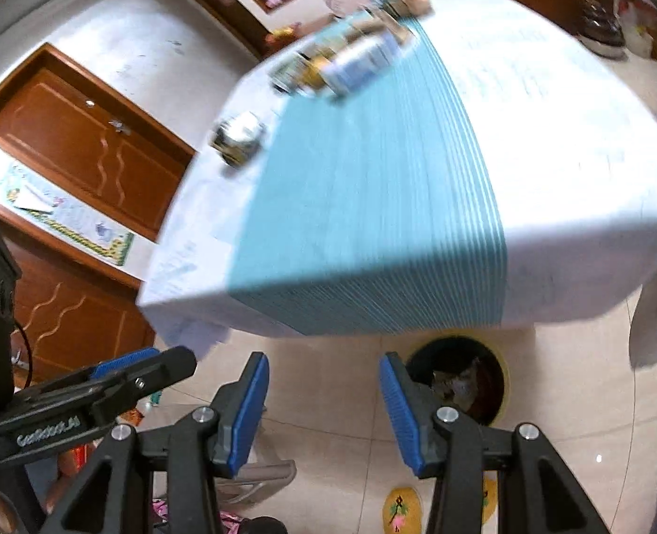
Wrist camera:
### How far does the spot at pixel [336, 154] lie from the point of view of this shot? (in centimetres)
25cm

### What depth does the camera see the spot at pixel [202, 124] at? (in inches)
89in

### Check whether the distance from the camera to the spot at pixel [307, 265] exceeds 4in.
Yes

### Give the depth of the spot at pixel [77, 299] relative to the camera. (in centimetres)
130cm

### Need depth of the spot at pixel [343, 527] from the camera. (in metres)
0.61m

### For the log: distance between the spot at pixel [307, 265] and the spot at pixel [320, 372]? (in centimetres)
78cm

